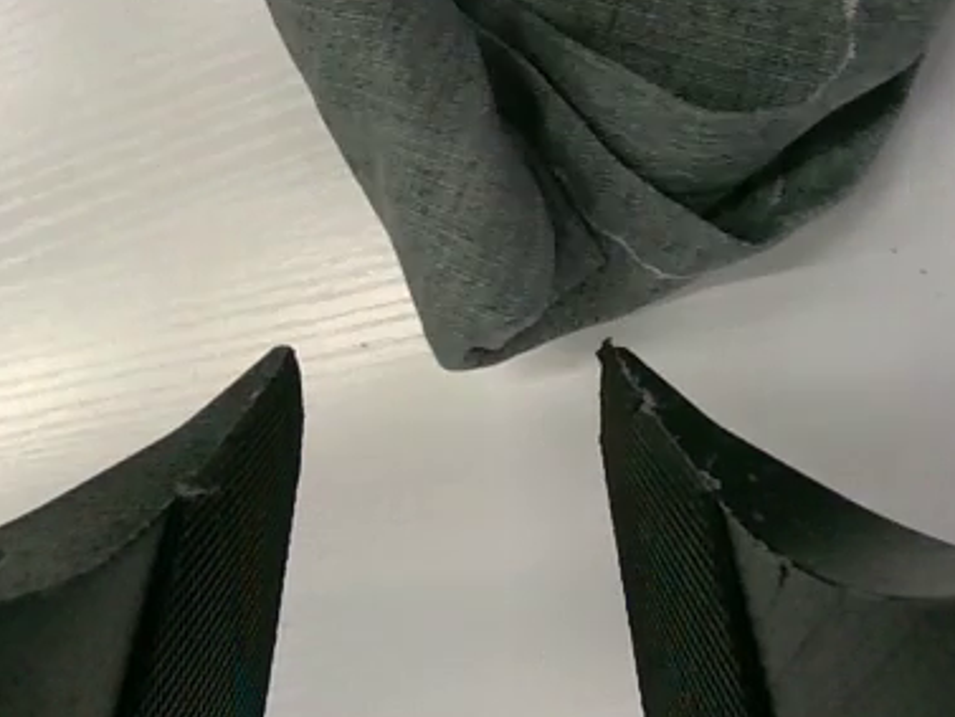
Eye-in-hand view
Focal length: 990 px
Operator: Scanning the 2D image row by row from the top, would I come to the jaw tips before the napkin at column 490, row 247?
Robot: no
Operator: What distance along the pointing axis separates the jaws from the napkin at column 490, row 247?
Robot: around 4.8 centimetres
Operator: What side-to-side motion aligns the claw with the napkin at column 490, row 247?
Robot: 0.8 centimetres right
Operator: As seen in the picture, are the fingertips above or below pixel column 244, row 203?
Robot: below
